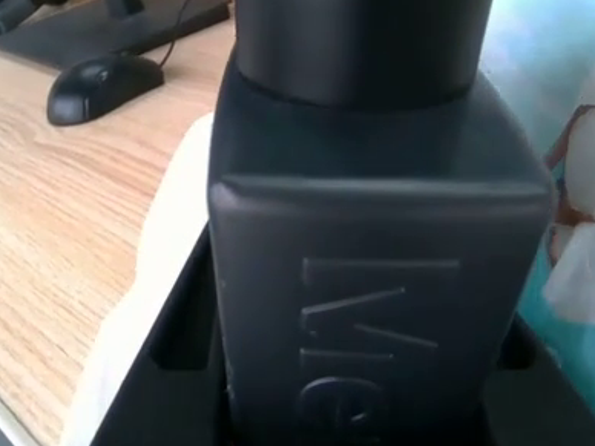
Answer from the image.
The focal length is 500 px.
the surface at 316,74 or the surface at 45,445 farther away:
surface at 45,445
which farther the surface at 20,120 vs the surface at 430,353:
surface at 20,120
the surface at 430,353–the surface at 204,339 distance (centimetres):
3.9
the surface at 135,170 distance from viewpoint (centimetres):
29.0
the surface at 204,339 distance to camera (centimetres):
8.5
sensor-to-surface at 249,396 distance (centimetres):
7.0
